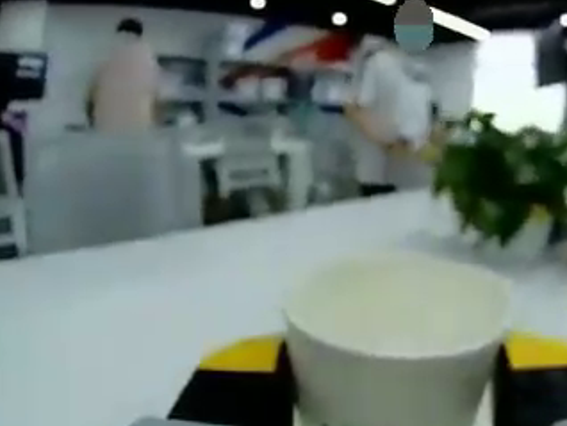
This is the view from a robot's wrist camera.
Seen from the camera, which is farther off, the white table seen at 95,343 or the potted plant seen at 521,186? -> the potted plant
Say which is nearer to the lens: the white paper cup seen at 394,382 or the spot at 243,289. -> the white paper cup seen at 394,382
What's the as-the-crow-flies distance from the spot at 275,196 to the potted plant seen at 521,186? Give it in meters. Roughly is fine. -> approx. 2.61 meters
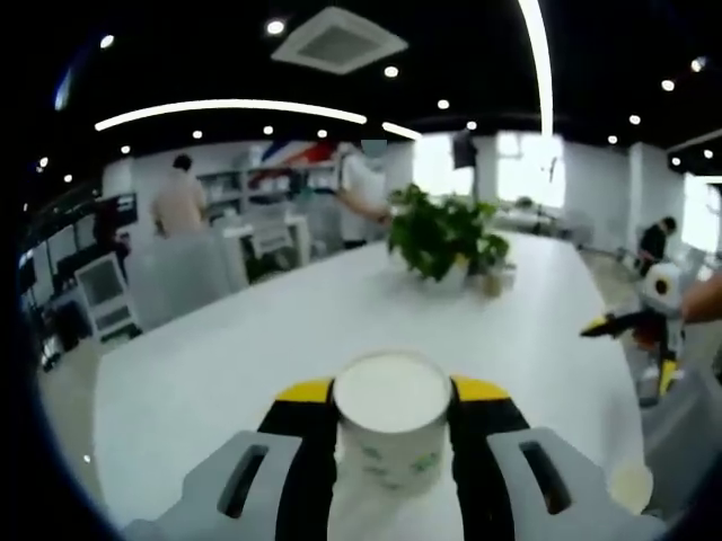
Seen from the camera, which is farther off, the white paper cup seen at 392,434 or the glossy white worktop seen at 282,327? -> the glossy white worktop
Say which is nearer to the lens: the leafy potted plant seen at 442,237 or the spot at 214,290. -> the leafy potted plant seen at 442,237
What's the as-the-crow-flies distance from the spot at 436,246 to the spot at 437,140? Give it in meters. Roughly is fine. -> approx. 5.51 meters
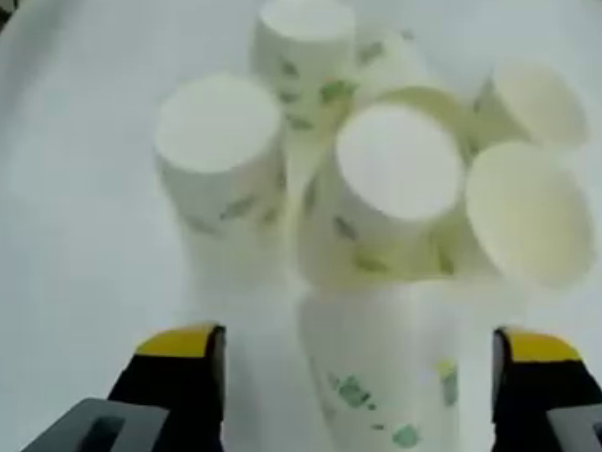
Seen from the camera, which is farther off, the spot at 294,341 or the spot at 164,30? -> the spot at 164,30
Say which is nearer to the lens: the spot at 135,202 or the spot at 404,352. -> the spot at 404,352
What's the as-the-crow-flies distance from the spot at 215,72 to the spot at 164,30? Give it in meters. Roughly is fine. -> approx. 0.07 meters
